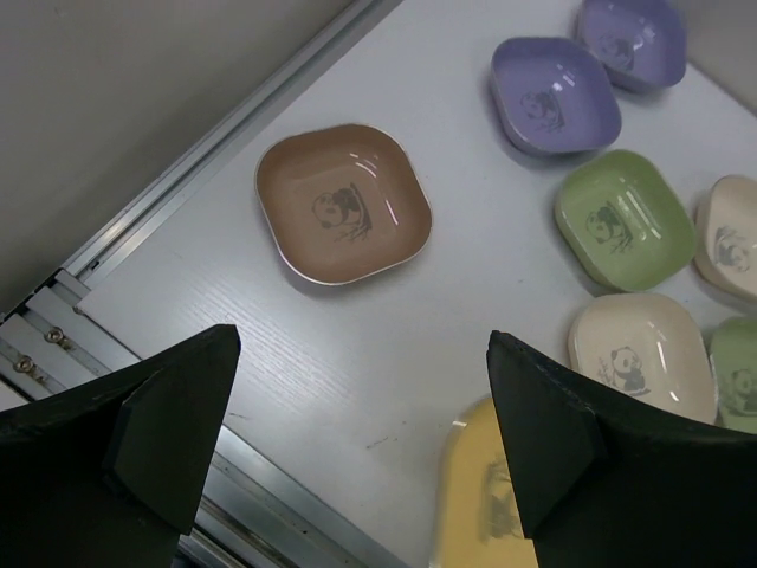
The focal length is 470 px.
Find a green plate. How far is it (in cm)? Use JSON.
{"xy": [623, 221], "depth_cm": 51.1}
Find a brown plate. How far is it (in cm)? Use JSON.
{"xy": [343, 200], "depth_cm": 44.0}
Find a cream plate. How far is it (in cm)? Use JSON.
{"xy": [636, 343], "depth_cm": 47.2}
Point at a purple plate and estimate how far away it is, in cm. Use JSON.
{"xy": [552, 91], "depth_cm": 53.8}
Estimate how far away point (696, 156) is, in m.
0.57
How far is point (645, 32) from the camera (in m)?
0.59
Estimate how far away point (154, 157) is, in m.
0.42
